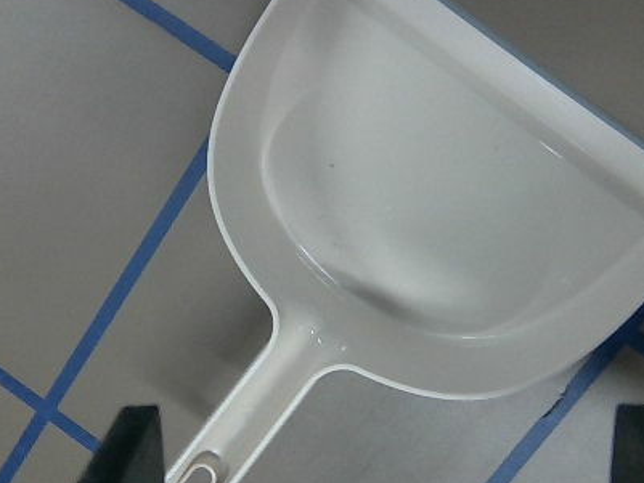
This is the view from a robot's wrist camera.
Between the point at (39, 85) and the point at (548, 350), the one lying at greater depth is the point at (39, 85).
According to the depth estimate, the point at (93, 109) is forty-two centimetres from the camera.
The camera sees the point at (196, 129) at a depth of forty-one centimetres.
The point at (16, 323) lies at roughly forty-five centimetres from the camera.
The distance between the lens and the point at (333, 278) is forty centimetres.
